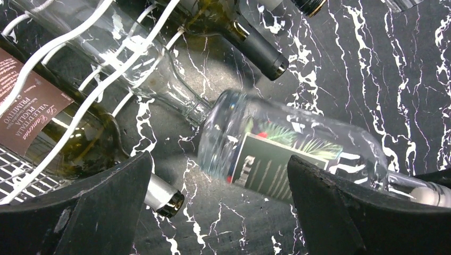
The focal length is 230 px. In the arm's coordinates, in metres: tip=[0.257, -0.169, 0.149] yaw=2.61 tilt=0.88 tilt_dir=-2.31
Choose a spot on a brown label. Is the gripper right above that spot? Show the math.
Brown label: pixel (41, 101)
Going straight down, the gripper lands at: (191, 141)
Gap right in the picture ≈ -0.123 m
Gap up in the picture ≈ 0.038 m
Picture right, in the arm's axes = (cos(yaw), sin(yaw)) = (cos(2.61), sin(2.61)) = (-0.862, 0.507)
Picture up, in the arm's axes = (-sin(yaw), cos(yaw)) = (-0.507, -0.862)
Move = gap right × picture right + gap up × picture up = -0.123 × (-0.862, 0.507) + 0.038 × (-0.507, -0.862) = (0.087, -0.095) m
New position = tip + move = (0.257, -0.169) + (0.087, -0.095) = (0.344, -0.264) m
Length of the move = √(0.087² + (-0.095)²) = 0.129 m
Lined up (within 0.02 m)? 0.129 ≥ 0.02, so no
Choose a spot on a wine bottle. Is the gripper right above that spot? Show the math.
Wine bottle: pixel (265, 134)
Going straight down, the gripper lands at: (191, 141)
Gap right in the picture ≈ 0.047 m
Gap up in the picture ≈ 0.013 m
Picture right, in the arm's axes = (cos(yaw), sin(yaw)) = (cos(2.61), sin(2.61)) = (-0.862, 0.507)
Picture up, in the arm's axes = (-sin(yaw), cos(yaw)) = (-0.507, -0.862)
Move = gap right × picture right + gap up × picture up = 0.047 × (-0.862, 0.507) + 0.013 × (-0.507, -0.862) = (-0.047, 0.013) m
New position = tip + move = (0.257, -0.169) + (-0.047, 0.013) = (0.210, -0.156) m
Length of the move = √((-0.047)² + 0.013²) = 0.049 m
Lined up (within 0.02 m)? 0.049 ≥ 0.02, so no
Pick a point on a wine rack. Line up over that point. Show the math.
Wine rack: pixel (25, 183)
Going straight down, the gripper lands at: (191, 141)
Gap right in the picture ≈ -0.122 m
Gap up in the picture ≈ -0.018 m
Picture right, in the arm's axes = (cos(yaw), sin(yaw)) = (cos(2.61), sin(2.61)) = (-0.862, 0.507)
Picture up, in the arm's axes = (-sin(yaw), cos(yaw)) = (-0.507, -0.862)
Move = gap right × picture right + gap up × picture up = -0.122 × (-0.862, 0.507) + (-0.018) × (-0.507, -0.862) = (0.114, -0.046) m
New position = tip + move = (0.257, -0.169) + (0.114, -0.046) = (0.371, -0.215) m
Length of the move = √(0.114² + (-0.046)²) = 0.123 m
Lined up already (within 0.02 m)? 0.123 ≥ 0.02, so no
